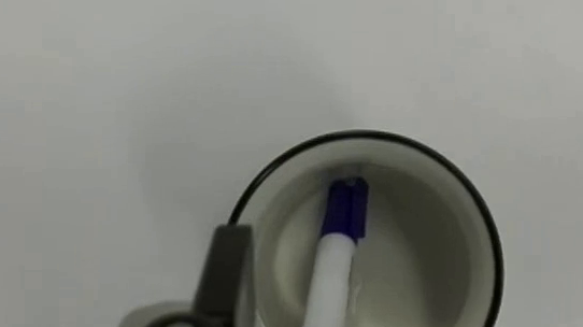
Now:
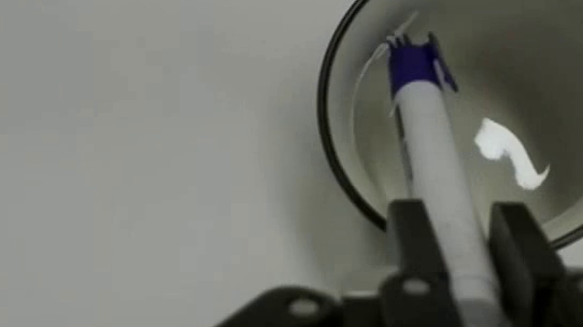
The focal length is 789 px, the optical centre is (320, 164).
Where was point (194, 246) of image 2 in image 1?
[101, 312]
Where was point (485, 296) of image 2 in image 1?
moved
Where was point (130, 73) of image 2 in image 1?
[51, 148]
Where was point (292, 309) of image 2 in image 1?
on the gripper
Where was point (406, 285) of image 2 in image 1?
on the gripper
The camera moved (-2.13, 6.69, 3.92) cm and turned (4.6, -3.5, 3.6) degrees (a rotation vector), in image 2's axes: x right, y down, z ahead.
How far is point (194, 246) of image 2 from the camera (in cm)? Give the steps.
Same point in image 1: (101, 312)
Lens distortion: small
Without the rotation = (101, 312) rotated by (-4.6, 3.5, -3.6) degrees = (160, 388)
Parallax in y = 388 - 246 = 142 px
Pixels from centre = 388 - 164 = 224 px
Depth = (focal length × move down - pixels from centre × move ahead) / parallax = (789 × 6.69 - 224 × 3.92) / 142 = (5278.41 - 878.08) / 142 = 4400.33 / 142 = 31.0 cm
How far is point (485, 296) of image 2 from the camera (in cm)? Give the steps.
Same point in image 1: it moved, so can't triangulate
Estimated depth ≈ 15.3 cm
